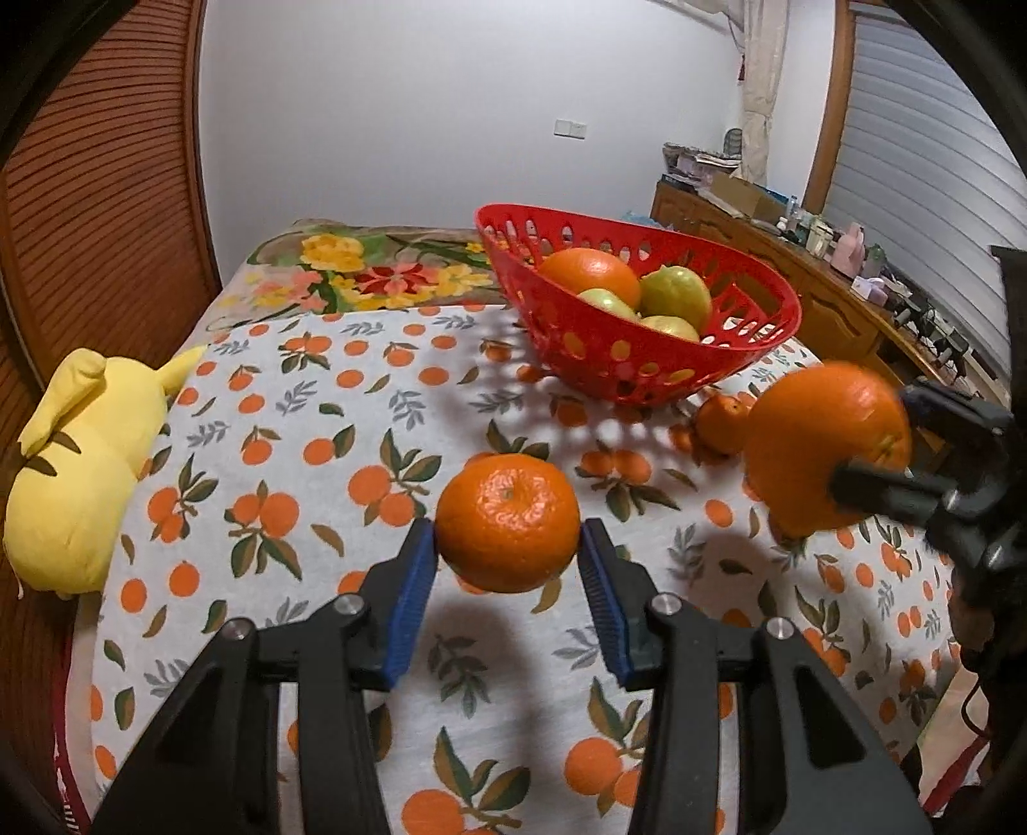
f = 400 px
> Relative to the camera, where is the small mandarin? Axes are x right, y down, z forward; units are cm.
-0.1, 2.5, 10.5
